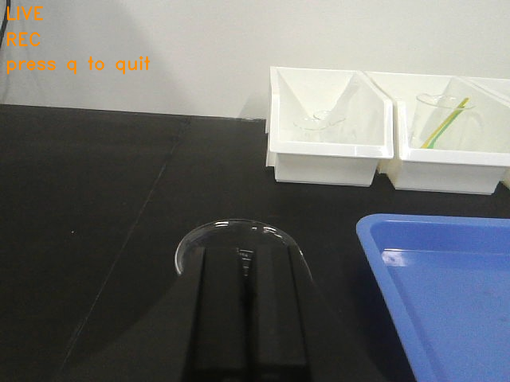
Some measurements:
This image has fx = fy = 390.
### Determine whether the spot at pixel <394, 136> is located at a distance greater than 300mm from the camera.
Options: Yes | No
Yes

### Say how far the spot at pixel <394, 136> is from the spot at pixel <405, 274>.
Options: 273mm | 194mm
194mm

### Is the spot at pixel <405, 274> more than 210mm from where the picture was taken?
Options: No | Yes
Yes

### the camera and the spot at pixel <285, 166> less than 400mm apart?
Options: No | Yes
No

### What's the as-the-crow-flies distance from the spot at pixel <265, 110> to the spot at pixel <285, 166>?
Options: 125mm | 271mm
271mm

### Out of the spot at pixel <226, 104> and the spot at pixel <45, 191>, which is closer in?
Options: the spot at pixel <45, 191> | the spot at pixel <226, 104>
the spot at pixel <45, 191>

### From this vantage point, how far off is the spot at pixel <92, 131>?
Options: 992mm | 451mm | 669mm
669mm

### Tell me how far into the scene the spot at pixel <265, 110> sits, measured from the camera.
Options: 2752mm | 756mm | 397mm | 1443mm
756mm

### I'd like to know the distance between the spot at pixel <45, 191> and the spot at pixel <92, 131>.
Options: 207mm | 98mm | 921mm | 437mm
207mm

